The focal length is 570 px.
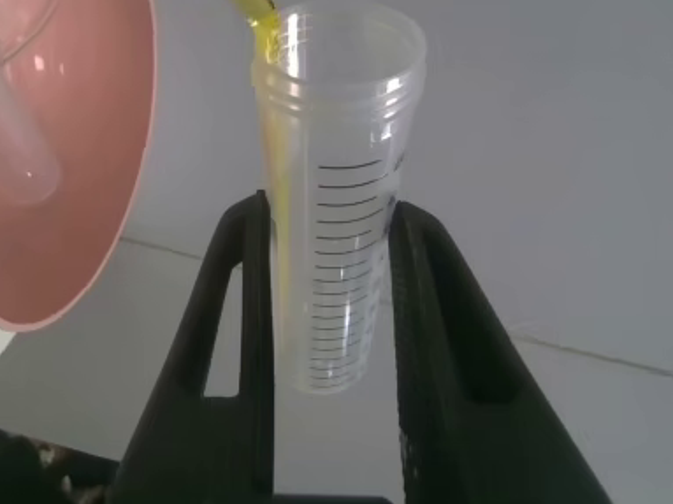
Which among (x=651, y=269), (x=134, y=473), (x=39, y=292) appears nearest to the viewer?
(x=134, y=473)

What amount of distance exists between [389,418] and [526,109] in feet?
1.049

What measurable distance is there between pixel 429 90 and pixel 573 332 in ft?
0.721

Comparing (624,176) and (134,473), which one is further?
(624,176)

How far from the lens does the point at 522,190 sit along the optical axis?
35.6 cm

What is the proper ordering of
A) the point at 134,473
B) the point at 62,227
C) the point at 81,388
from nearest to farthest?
the point at 134,473
the point at 62,227
the point at 81,388

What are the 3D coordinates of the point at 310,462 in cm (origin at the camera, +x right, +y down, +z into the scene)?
(-2.9, 22.4, 60.8)

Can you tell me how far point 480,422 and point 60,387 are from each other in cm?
60.7

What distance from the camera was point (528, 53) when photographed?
11.84 inches

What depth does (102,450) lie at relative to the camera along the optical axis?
26.27 inches

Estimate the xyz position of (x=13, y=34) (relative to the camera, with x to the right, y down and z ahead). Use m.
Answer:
(-0.127, -0.086, 0.210)

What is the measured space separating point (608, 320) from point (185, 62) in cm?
33.2

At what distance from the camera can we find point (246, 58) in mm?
318

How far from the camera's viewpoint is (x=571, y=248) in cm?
38.0

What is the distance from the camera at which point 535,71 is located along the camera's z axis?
306 millimetres

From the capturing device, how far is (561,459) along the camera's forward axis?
2.91 inches

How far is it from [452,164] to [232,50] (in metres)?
0.145

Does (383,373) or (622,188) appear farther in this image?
(383,373)

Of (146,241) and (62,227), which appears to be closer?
(62,227)

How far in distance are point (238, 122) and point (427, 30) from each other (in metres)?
0.122

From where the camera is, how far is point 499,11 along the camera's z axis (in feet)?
0.945

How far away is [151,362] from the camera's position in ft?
1.744

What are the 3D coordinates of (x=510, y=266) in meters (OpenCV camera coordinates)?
(0.116, 0.009, 0.396)
